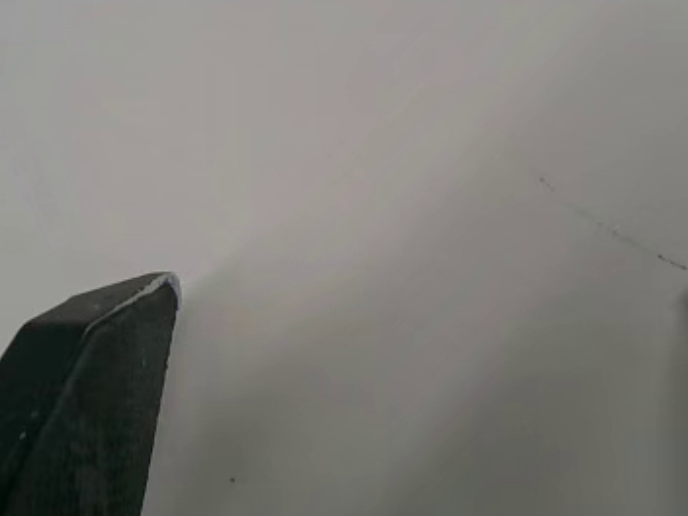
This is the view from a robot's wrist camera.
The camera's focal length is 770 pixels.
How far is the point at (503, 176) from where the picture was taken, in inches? The range from the camera to the point at (503, 176) is 4.6 in.
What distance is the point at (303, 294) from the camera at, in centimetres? The camera sees the point at (303, 294) at a depth of 11.2 cm.
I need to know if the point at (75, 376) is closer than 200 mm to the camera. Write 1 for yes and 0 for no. 1
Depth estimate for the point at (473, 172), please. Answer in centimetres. The estimated depth of the point at (473, 172) from the camera is 11.7 cm.
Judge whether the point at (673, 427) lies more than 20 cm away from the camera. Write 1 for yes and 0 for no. 0
